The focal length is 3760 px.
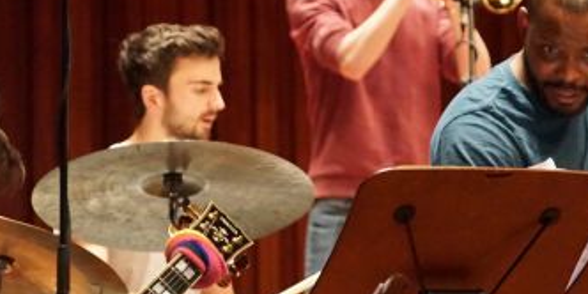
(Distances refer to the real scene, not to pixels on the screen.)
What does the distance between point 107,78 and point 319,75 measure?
3057 mm

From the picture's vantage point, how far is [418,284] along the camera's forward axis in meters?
7.16

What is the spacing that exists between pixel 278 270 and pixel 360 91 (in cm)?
376

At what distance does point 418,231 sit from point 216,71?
557cm

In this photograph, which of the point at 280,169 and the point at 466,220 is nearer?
the point at 466,220

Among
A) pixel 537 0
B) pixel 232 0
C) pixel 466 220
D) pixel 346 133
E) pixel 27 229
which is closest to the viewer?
pixel 466 220

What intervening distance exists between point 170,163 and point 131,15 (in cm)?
486

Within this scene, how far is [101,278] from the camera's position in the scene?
1024 centimetres

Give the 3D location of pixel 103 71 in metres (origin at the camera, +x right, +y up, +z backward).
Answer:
(-0.78, 0.31, -15.46)

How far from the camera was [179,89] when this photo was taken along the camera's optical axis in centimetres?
1242

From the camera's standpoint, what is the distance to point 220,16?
621 inches

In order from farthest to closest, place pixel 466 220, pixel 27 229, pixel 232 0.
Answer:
pixel 232 0 > pixel 27 229 > pixel 466 220

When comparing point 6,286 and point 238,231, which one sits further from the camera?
point 6,286

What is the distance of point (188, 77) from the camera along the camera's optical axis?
40.8 feet

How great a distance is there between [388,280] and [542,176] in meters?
0.64

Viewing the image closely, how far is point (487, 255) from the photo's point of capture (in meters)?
7.16

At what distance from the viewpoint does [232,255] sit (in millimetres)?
8617

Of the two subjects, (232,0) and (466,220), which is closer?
(466,220)

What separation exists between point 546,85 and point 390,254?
139 cm

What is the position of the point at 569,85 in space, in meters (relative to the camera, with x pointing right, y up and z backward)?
(0.61, 0.13, -8.26)

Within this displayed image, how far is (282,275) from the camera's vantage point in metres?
16.1

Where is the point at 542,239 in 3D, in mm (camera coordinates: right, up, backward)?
(476, -178, -7188)

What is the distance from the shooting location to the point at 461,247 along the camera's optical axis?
23.3 ft
